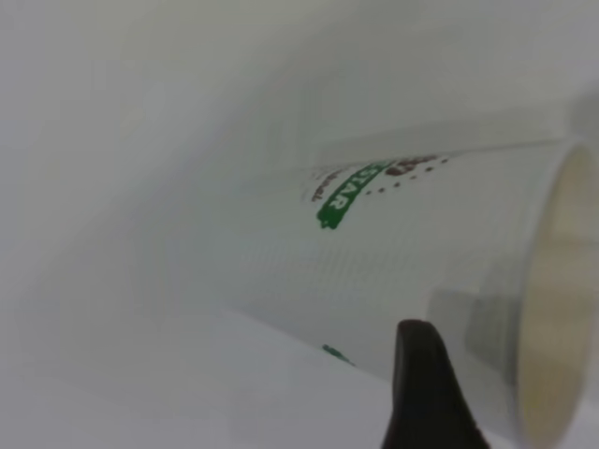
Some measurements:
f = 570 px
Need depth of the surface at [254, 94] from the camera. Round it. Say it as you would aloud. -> twenty-seven centimetres
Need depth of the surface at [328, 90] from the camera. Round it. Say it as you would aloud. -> twenty-five centimetres
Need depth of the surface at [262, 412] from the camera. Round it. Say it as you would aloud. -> twenty-nine centimetres
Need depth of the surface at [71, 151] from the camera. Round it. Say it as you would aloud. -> thirty-four centimetres
